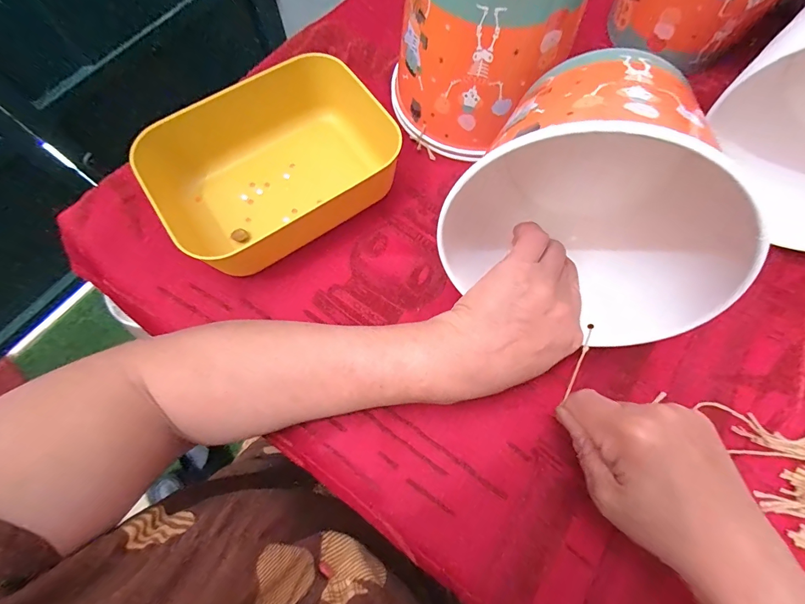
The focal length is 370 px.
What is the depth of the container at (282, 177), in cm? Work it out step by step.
Edge pixels: (161, 223), (376, 99)
Physical size ≈ 21.3 cm
Apparent size = √((376 - 161)² + (223 - 99)²) = 248 px
Depth = focal length × physical size / apparent size = 370 × 21.3 / 248 = 31.8 cm
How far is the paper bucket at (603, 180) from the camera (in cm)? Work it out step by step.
Edge pixels: (436, 241), (769, 243)
Physical size ≈ 21.6 cm
Apparent size = √((769 - 436)² + (243 - 241)²) = 333 px
Depth = focal length × physical size / apparent size = 370 × 21.6 / 333 = 24.0 cm
